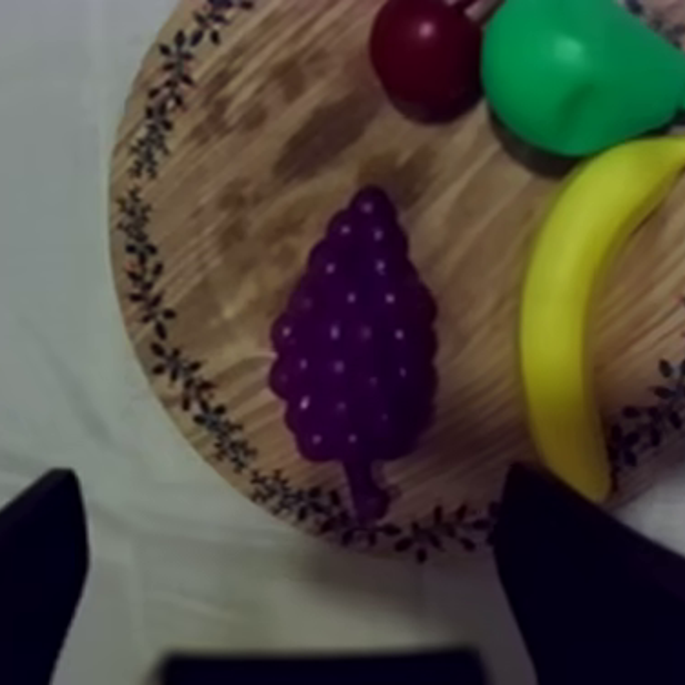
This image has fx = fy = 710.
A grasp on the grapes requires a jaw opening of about 68 mm.
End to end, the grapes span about 136 mm.
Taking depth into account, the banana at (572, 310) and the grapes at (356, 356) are 89 mm apart.
